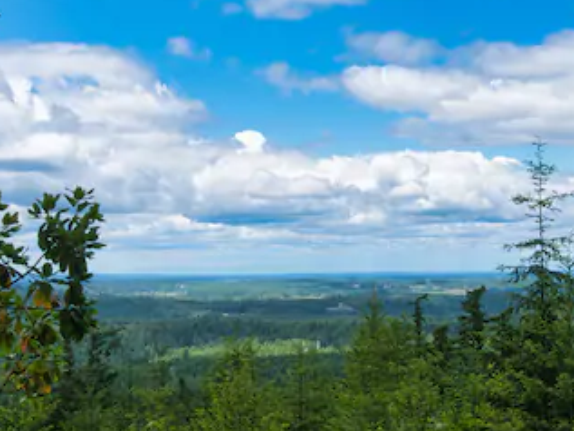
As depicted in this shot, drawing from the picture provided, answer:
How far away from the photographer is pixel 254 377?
25898mm

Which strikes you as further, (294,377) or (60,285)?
(294,377)

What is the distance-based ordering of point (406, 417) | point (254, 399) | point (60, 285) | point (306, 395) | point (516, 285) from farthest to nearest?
point (306, 395), point (516, 285), point (254, 399), point (406, 417), point (60, 285)

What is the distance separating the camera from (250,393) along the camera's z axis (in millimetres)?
18059

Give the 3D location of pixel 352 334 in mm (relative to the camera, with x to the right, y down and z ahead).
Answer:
(2989, 5431, 31155)

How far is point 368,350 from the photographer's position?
2684 centimetres

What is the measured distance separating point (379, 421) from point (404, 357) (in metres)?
9.19

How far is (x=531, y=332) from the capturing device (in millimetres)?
18276

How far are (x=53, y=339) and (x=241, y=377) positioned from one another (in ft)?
52.4

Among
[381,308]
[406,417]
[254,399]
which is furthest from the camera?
[381,308]

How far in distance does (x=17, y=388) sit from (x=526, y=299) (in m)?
19.0

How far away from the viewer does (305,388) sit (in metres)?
25.6

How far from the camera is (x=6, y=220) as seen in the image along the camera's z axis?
350 centimetres

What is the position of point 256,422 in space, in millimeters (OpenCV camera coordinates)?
(-793, 5383, 17654)

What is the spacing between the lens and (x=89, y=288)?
3359 millimetres

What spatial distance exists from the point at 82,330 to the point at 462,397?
48.3 feet

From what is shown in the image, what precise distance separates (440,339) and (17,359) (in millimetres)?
36373

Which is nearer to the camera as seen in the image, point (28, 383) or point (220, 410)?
point (28, 383)

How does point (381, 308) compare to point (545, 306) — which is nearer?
point (545, 306)

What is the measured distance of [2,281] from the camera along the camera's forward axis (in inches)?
138

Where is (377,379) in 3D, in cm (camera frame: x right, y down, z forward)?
(349, 632, 2612)

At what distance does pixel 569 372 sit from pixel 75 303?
1680 cm

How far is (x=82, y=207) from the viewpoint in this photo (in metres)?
3.34
